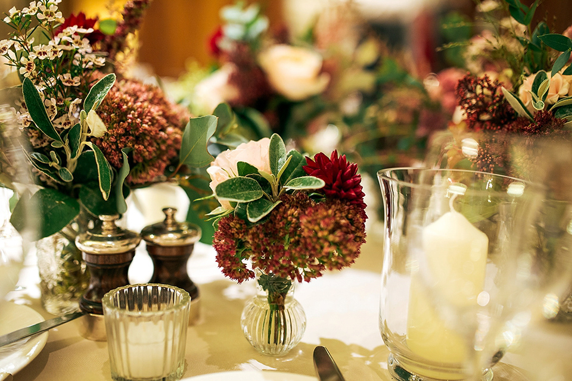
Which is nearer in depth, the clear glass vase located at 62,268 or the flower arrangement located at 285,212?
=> the flower arrangement
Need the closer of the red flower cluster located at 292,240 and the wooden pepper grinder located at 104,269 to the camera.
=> the red flower cluster
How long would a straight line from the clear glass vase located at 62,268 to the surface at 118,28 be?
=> about 25.7 centimetres
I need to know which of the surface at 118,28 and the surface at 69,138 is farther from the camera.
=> the surface at 118,28
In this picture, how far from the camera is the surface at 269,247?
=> about 48.5 centimetres
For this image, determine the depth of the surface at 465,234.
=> about 46.5 centimetres
